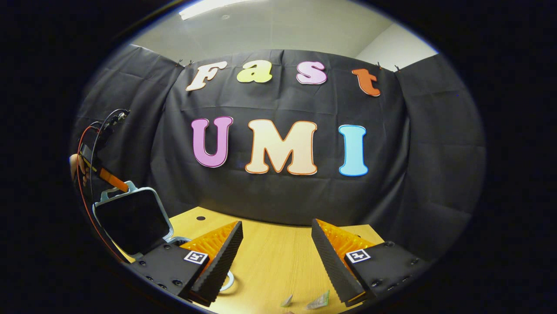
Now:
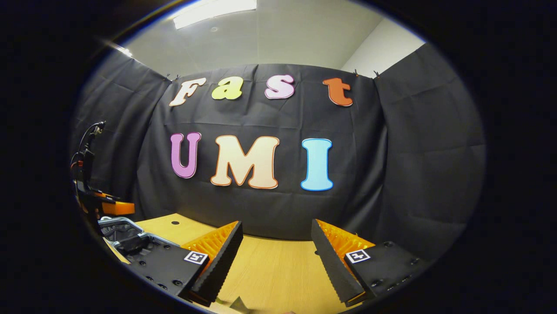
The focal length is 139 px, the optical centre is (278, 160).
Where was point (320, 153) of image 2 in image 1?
[356, 139]
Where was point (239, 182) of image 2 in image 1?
[277, 169]
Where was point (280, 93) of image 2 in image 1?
[313, 79]
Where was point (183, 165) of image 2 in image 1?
[209, 152]
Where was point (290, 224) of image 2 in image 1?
[327, 211]
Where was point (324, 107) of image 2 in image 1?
[356, 95]
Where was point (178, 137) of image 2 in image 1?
[201, 122]
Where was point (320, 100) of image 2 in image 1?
[352, 88]
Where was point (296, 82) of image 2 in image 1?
[327, 69]
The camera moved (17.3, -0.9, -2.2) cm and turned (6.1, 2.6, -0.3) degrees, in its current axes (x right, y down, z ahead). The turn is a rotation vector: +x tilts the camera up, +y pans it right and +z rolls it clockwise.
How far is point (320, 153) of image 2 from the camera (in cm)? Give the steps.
Match in image 1: (356, 139)
Lens distortion: too large to triangulate
Depth ≈ 73.4 cm
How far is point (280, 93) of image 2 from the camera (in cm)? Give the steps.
Match in image 1: (313, 79)
Lens distortion: too large to triangulate
Depth ≈ 81.5 cm
